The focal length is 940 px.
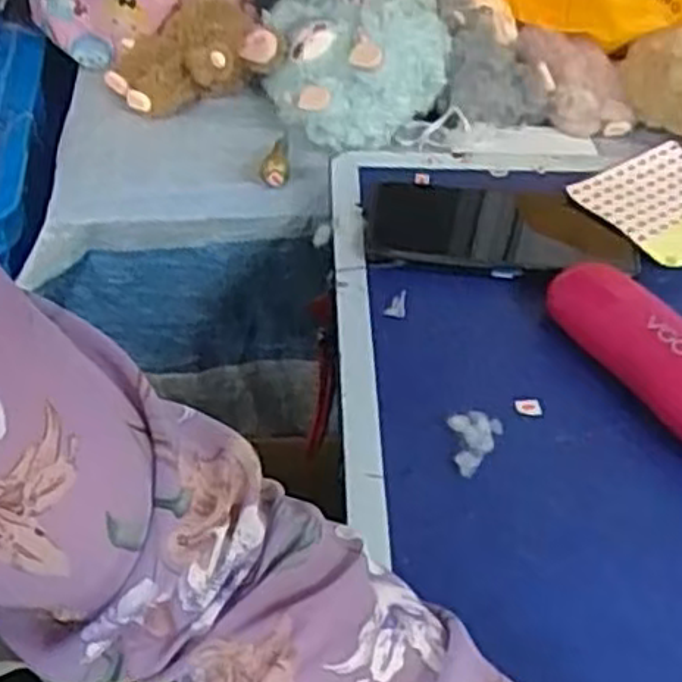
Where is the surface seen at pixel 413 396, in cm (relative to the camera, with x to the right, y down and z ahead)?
(3.8, 2.9, 49.8)

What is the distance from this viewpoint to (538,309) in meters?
0.560

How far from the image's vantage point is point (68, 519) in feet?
0.960

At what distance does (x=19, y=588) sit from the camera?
11.96 inches

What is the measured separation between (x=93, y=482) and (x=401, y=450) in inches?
8.18

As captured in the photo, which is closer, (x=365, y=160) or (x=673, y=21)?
(x=365, y=160)

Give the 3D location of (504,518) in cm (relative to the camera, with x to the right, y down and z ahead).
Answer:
(7.9, 8.6, 45.7)

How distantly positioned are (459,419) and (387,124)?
0.943ft

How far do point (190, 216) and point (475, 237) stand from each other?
19.8 cm

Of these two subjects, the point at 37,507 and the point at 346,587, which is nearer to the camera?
the point at 37,507

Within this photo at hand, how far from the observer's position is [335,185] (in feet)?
2.065

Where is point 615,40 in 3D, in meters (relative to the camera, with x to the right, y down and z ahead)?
(0.214, -0.235, 0.752)

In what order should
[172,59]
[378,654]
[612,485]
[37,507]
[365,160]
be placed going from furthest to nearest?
[172,59], [365,160], [612,485], [378,654], [37,507]

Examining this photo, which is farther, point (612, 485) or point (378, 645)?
point (612, 485)

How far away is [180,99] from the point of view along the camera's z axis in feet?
2.274

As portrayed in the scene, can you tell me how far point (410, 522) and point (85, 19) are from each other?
51.2 cm

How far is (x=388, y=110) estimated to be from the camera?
2.241 feet

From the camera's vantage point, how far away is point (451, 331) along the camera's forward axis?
541 mm

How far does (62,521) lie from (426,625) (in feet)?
0.468

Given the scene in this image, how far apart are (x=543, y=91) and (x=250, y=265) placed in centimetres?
26.2

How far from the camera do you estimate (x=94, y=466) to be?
0.996 feet

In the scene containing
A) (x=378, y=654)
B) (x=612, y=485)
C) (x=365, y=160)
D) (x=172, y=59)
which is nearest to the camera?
(x=378, y=654)

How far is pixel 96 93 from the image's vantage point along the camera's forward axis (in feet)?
2.475
